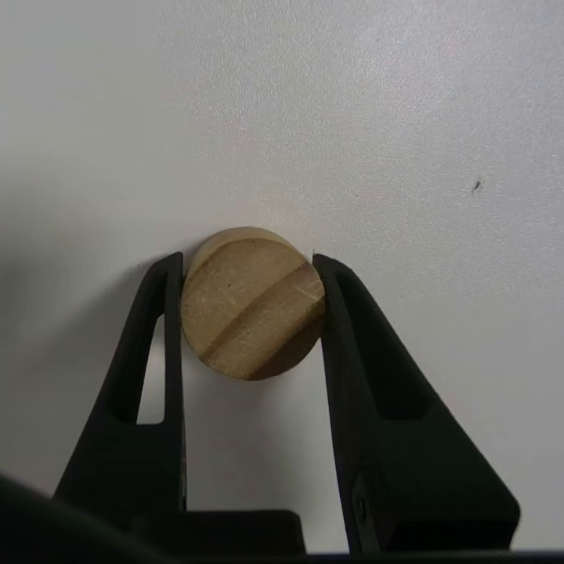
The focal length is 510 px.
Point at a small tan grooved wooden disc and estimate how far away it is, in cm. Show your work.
Position in the image: (254, 292)
Edges: (233, 377), (273, 234)
Size in pixels = sqrt((273 - 233)**2 + (377 - 234)**2) = 148 px
Actual size ~ 3.3 cm
Distance = focal length * actual size / size in pixels = 510 * 3.3 / 148 = 11.4 cm
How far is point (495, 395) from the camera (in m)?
0.138
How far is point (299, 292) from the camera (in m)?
0.110
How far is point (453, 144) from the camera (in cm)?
12.3
